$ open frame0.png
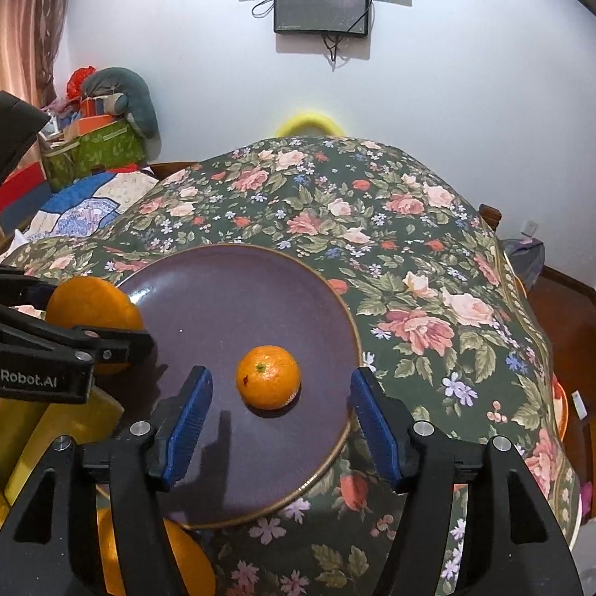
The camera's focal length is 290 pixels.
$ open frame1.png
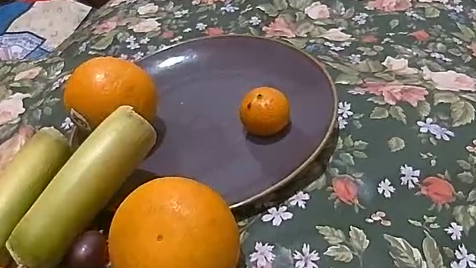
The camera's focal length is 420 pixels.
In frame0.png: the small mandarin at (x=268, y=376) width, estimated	1.3 inches.
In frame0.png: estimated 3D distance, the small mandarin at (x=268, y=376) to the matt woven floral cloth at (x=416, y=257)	9.1 inches.
